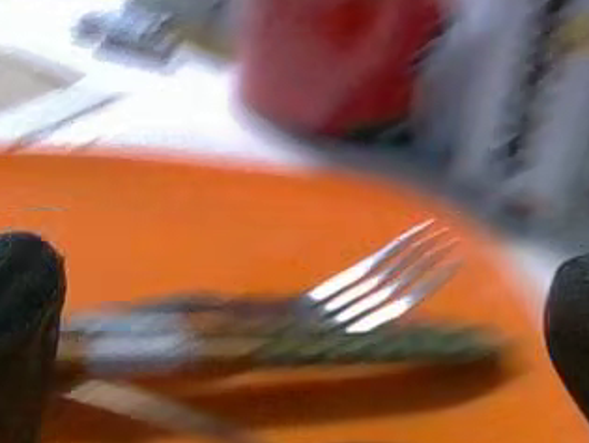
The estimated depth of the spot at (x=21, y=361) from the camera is 8.1 centimetres.
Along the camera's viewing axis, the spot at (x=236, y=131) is 36.4 centimetres out.
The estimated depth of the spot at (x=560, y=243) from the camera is 31.0 centimetres.
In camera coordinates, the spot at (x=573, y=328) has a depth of 10.1 centimetres.
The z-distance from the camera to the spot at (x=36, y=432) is 8.9 centimetres.
